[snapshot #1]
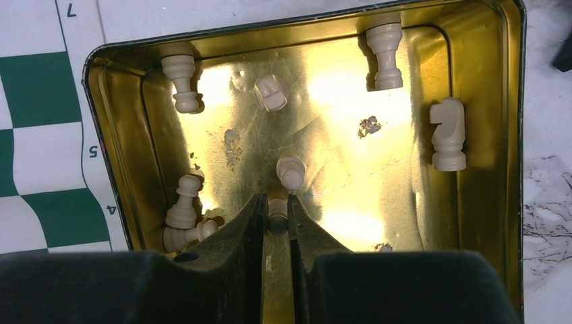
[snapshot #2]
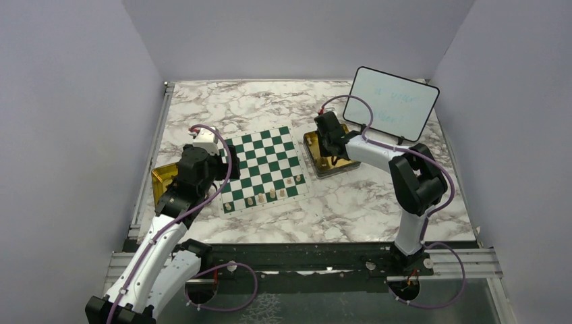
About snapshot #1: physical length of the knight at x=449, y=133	38 millimeters
